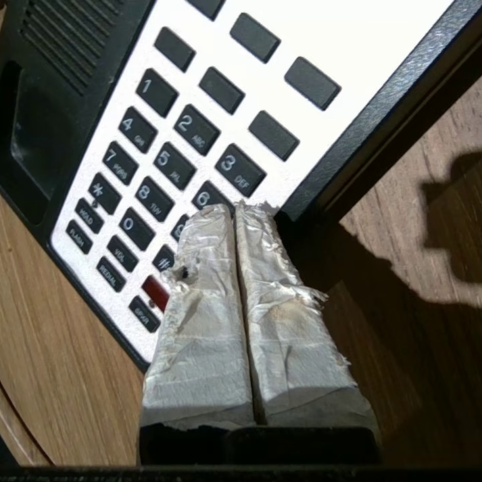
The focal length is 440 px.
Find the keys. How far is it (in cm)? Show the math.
Position in the image: (165, 162)
Edge pixels: (159, 151), (189, 180)
Span in the image = sqrt((189 - 159)**2 + (180 - 151)**2) = 42 px
Actual span ~ 1.5 cm
Depth = focal length * actual span / span in the image = 440 * 1.5 / 42 = 15.7 cm
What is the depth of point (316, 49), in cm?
11.7
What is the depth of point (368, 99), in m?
0.112
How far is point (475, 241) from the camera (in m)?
0.145
